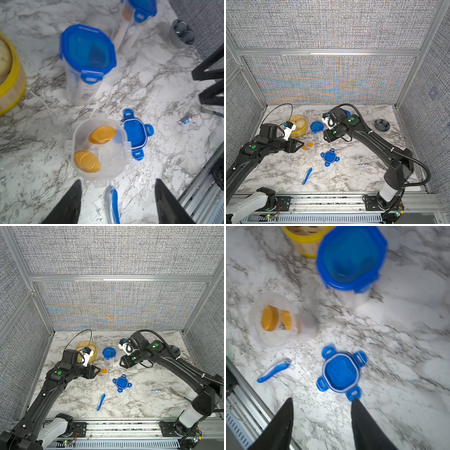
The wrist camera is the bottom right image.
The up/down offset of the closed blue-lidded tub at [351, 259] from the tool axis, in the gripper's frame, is 9.7 cm up.
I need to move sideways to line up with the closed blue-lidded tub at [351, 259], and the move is 3.7 cm to the right.
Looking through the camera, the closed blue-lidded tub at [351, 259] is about 16.5 cm away.
